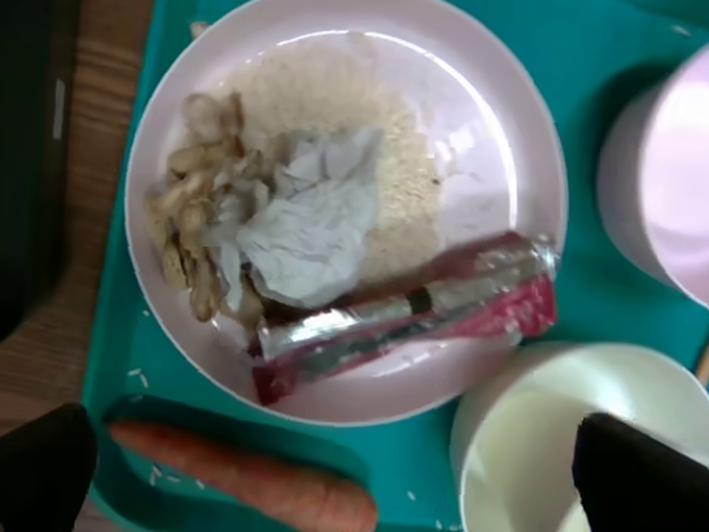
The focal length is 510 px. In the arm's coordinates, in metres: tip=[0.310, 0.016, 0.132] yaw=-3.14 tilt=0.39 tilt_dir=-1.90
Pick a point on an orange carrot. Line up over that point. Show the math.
Orange carrot: at (244, 478)
Where the gripper would land: (302, 329)
Gap right in the picture ≈ -0.023 m
Gap up in the picture ≈ -0.075 m
Picture right, in the arm's axes = (cos(yaw), sin(yaw)) = (cos(-3.14), sin(-3.14)) = (-1.000, -0.002)
Picture up, in the arm's axes = (-sin(yaw), cos(yaw)) = (0.002, -1.000)
Move = gap right * picture right + gap up * picture up = -0.023 * (-1.000, -0.002) + (-0.075) * (0.002, -1.000) = (0.023, 0.075) m
Goal = tip + move = (0.310, 0.016) + (0.023, 0.075) = (0.333, 0.091) m
Distance to move = sqrt(0.023^2 + 0.075^2) = 0.078 m
Lined up to begin with (within 0.02 m)? 0.078 >= 0.02, so no
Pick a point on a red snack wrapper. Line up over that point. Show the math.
Red snack wrapper: at (413, 323)
Where the gripper would land: (302, 329)
Gap right in the picture ≈ 0.042 m
Gap up in the picture ≈ 0.000 m
Picture right, in the arm's axes = (cos(yaw), sin(yaw)) = (cos(-3.14), sin(-3.14)) = (-1.000, -0.002)
Picture up, in the arm's axes = (-sin(yaw), cos(yaw)) = (0.002, -1.000)
Move = gap right * picture right + gap up * picture up = 0.042 * (-1.000, -0.002) + 0.000 * (0.002, -1.000) = (-0.042, 0.000) m
Goal = tip + move = (0.310, 0.016) + (-0.042, 0.000) = (0.268, 0.016) m
Distance to move = sqrt((-0.042)^2 + 0.000^2) = 0.042 m
Lined up to begin with (within 0.02 m)? 0.042 >= 0.02, so no
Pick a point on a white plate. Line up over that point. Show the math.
White plate: at (522, 146)
Where the gripper would land: (302, 329)
Gap right in the picture ≈ 0.101 m
Gap up in the picture ≈ 0.071 m
Picture right, in the arm's axes = (cos(yaw), sin(yaw)) = (cos(-3.14), sin(-3.14)) = (-1.000, -0.002)
Picture up, in the arm's axes = (-sin(yaw), cos(yaw)) = (0.002, -1.000)
Move = gap right * picture right + gap up * picture up = 0.101 * (-1.000, -0.002) + 0.071 * (0.002, -1.000) = (-0.101, -0.071) m
Goal = tip + move = (0.310, 0.016) + (-0.101, -0.071) = (0.209, -0.055) m
Distance to move = sqrt((-0.101)^2 + (-0.071)^2) = 0.123 m
Lined up to begin with (within 0.02 m)? 0.123 >= 0.02, so no
